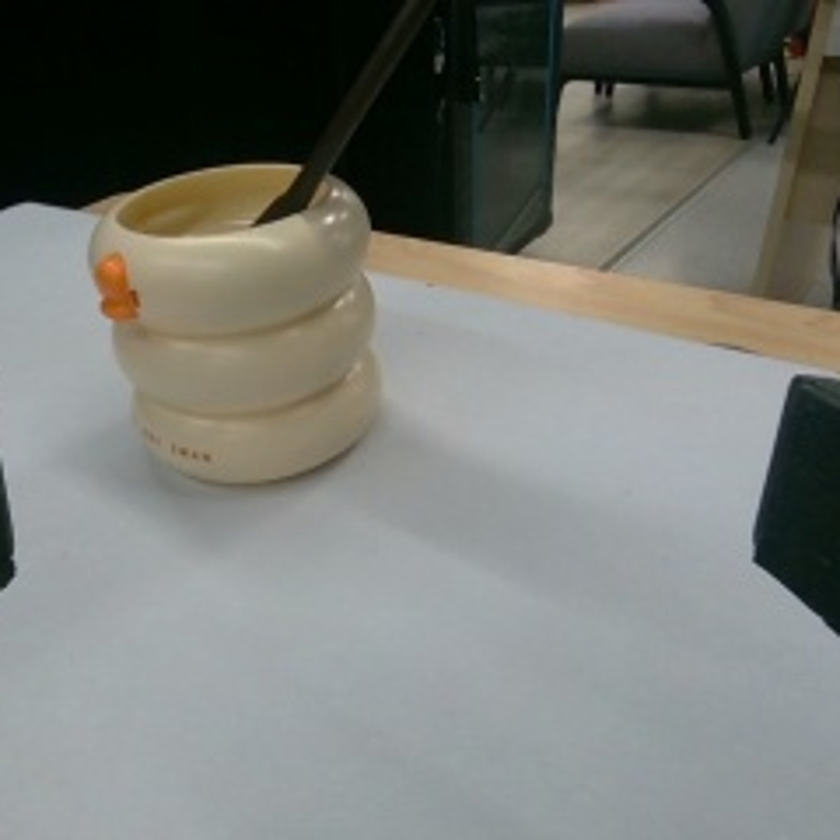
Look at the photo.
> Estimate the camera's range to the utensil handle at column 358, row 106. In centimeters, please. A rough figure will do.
Looks like 24 cm.
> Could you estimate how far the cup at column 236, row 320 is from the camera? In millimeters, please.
The camera is 252 mm from the cup at column 236, row 320.
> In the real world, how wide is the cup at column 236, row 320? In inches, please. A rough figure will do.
About 4 in, judging by the image.
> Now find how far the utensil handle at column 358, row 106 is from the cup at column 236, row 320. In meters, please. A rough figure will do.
The distance is about 0.08 m.
